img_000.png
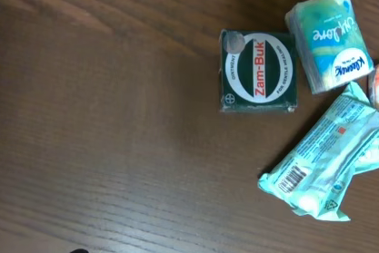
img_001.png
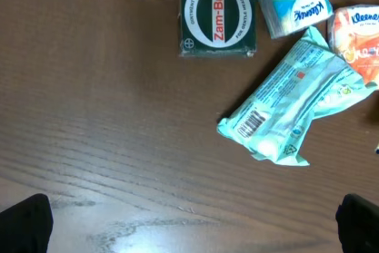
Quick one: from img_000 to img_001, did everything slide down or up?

Up.

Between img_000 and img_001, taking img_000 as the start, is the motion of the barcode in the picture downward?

No.

